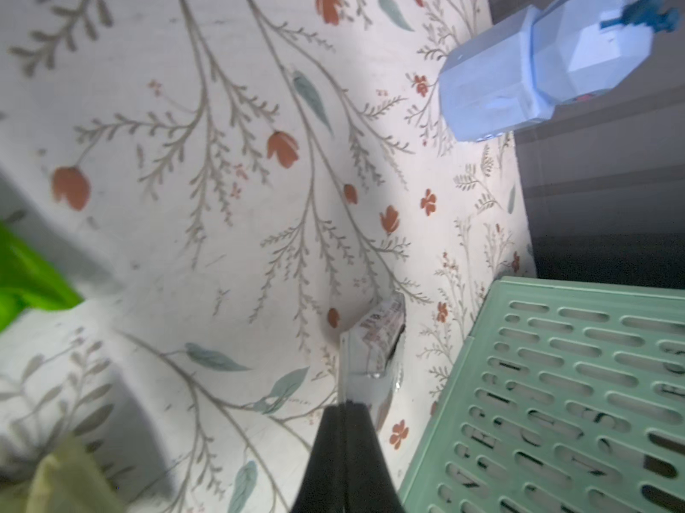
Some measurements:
Could you estimate how far the spot at 563,380 is from the camera? Answer in a sentence. Answer: The spot at 563,380 sits 176 millimetres from the camera.
Give me the range from the camera to the spot at 145,487. Answer in a sentence. Answer: Looking through the camera, the spot at 145,487 is about 101 millimetres away.
How far is the spot at 330,104 from the spot at 563,380? Answer in a sentence. Answer: Measured point to point, the spot at 330,104 and the spot at 563,380 are 203 millimetres apart.
Which of the spot at 346,129 and the spot at 49,375 is at the greater distance from the camera? Answer in a sentence. Answer: Between the spot at 346,129 and the spot at 49,375, the one lying at greater depth is the spot at 346,129.
At what distance from the camera does the spot at 161,277 appear? Answer in a sentence. Answer: Relative to the camera, the spot at 161,277 sits at a depth of 102 millimetres.
Tell me how far into the scene the spot at 113,343 sits, measured from the camera. Answer in a sentence. Answer: The distance between the camera and the spot at 113,343 comes out to 94 millimetres.
What's the range from the camera to the spot at 330,104? Answer in a sentence. Answer: As far as I can tell, the spot at 330,104 is 145 millimetres from the camera.
